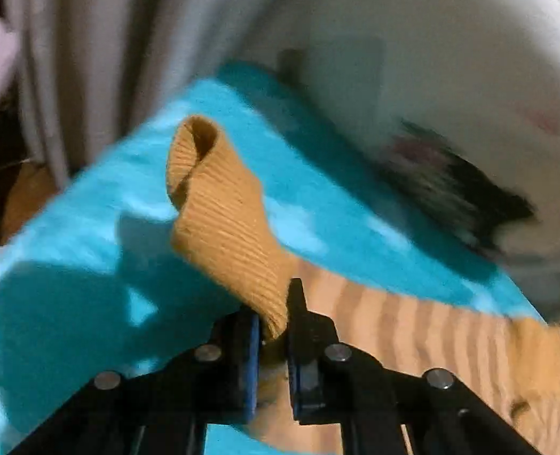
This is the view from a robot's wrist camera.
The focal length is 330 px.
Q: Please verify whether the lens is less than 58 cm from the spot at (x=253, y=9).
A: Yes
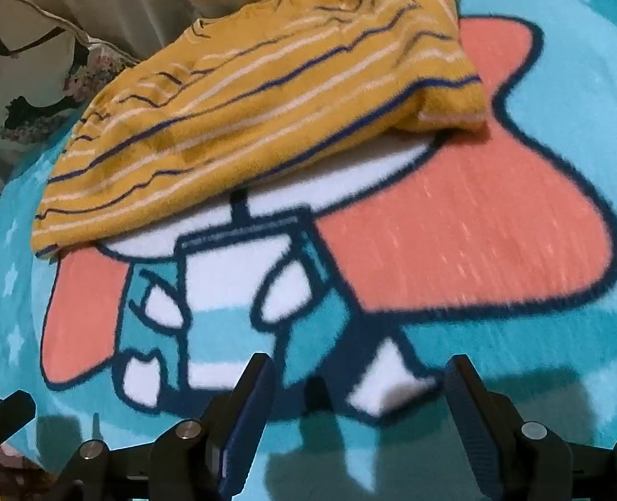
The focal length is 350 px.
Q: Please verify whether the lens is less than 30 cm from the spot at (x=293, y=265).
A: Yes
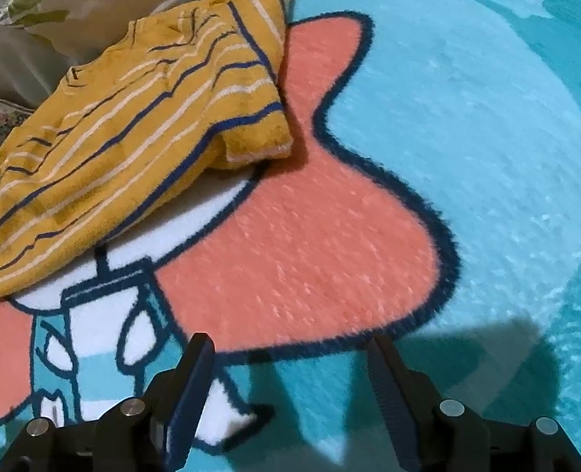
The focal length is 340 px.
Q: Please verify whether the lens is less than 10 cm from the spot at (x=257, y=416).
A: No
